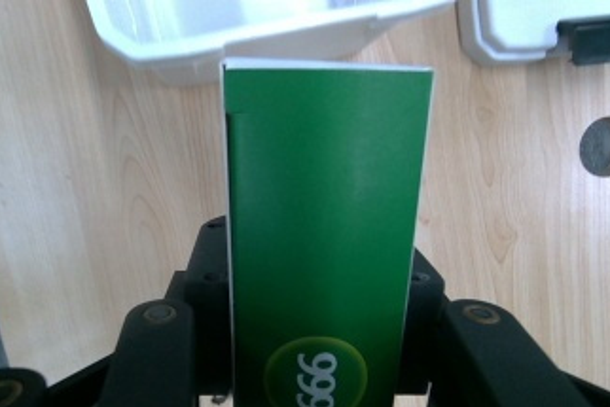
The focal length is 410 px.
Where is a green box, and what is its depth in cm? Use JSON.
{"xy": [328, 118], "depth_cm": 6.2}
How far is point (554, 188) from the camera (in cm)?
33.9
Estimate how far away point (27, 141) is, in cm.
30.2
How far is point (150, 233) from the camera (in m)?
0.319
